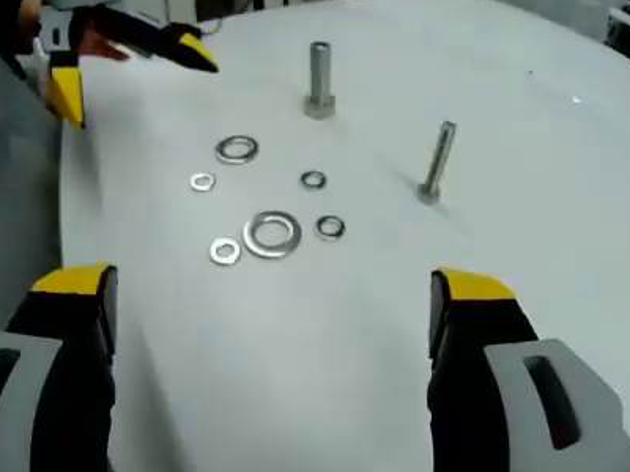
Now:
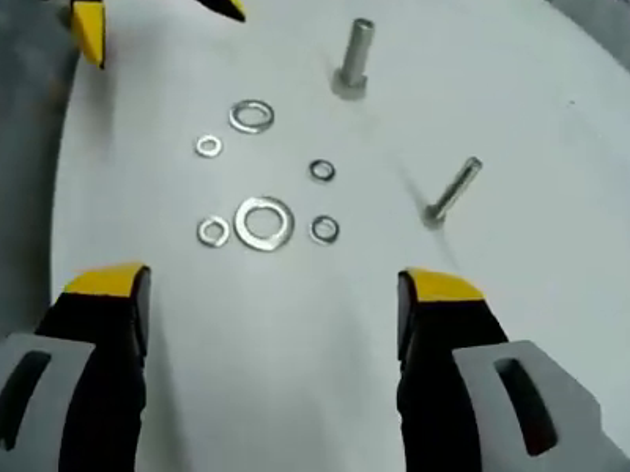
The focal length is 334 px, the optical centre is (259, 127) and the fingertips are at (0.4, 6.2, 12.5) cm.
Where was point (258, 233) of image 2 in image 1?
[268, 244]
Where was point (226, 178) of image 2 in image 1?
[224, 205]
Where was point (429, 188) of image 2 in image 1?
[415, 170]
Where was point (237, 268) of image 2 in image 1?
[253, 279]
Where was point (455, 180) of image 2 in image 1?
[437, 149]
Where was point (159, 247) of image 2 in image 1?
[175, 274]
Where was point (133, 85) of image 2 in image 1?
[117, 151]
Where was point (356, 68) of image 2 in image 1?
[323, 88]
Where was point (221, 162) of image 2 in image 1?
[217, 193]
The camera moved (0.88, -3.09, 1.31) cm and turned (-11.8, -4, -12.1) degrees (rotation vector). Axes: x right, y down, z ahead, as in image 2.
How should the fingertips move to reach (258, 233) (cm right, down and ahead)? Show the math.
In image 1: (268, 244)
Lens distortion: small
Corrected for the turn = (268, 244) rotated by (11.8, 4, 12.1) degrees = (274, 173)
Parallax in y = 173 - 233 = -60 px
Pixels from centre = 173 - 127 = 46 px
Depth = (focal length · move down - pixels from centre · move ahead) / parallax = (334 · (-3.09) - 46 · 1.31) / (-60) = (-1032.06 - 60.26) / (-60) = -1092.32 / (-60) = 18.2 cm
Right of the camera ≈ -0.1 cm
Down from the camera ≈ 6.0 cm
Offset = (right, down, depth) - fingertips = (-0.1, 6.0, 18.2) - (0.4, 6.2, 12.5) = (-0.5, -0.2, 5.7) cm
Would the fingertips close on that exact spot? no
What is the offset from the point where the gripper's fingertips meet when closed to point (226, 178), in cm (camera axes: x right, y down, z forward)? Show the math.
In image 1: (224, 205)
Lens distortion: small
Corrected for the turn = (224, 205) rotated by (11.8, 4, 12.1) degrees = (240, 129)
Parallax in y = 129 - 178 = -49 px
Pixels from centre = 129 - 127 = 2 px
Depth = (focal length · move down - pixels from centre · move ahead) / parallax = (334 · (-3.09) - 2 · 1.31) / (-49) = (-1032.06 - 2.62) / (-49) = -1034.68 / (-49) = 21.1 cm
Right of the camera = (x - centre x) · depth / focal length = (226 - 259) · 21.1 / 334 = -2.1 cm
Down from the camera = (y - centre y) · depth / focal length = (178 - 127) · 21.1 / 334 = 3.2 cm
Offset = (right, down, depth) - fingertips = (-2.1, 3.2, 21.1) - (0.4, 6.2, 12.5) = (-2.5, -3.0, 8.6) cm
Would the fingertips close on that exact spot? no
